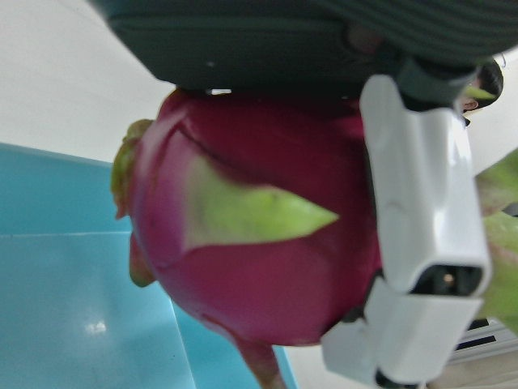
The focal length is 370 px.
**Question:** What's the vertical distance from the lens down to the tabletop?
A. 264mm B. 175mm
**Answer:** A. 264mm

